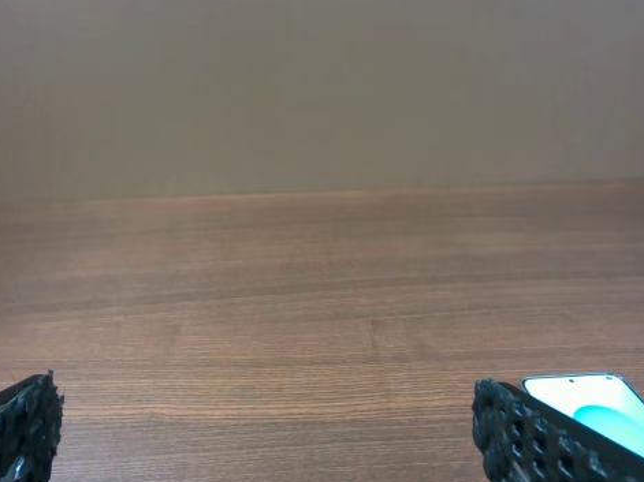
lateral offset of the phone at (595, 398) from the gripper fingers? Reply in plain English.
My estimate is 21 cm right.
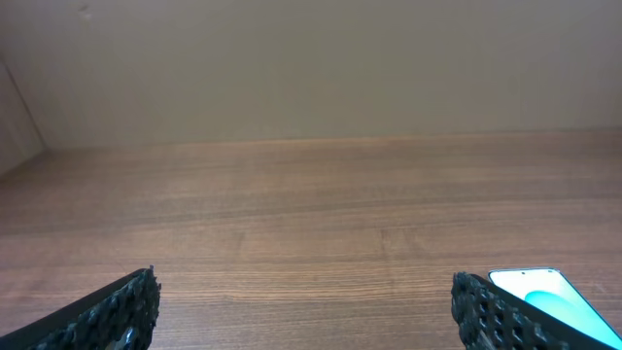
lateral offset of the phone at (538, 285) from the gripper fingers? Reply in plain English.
My estimate is 21 cm right.
